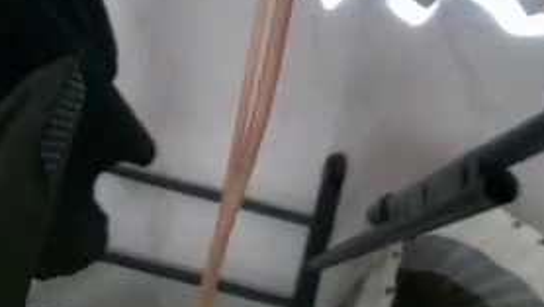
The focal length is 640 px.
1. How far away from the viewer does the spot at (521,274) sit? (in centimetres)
82.1 centimetres
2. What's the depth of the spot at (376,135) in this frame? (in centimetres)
118.3 centimetres
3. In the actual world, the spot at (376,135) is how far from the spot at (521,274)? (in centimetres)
42.6 centimetres
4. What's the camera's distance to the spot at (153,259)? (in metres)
1.102 metres
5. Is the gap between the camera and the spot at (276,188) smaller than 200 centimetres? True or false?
true
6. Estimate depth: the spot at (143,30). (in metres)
1.185 metres
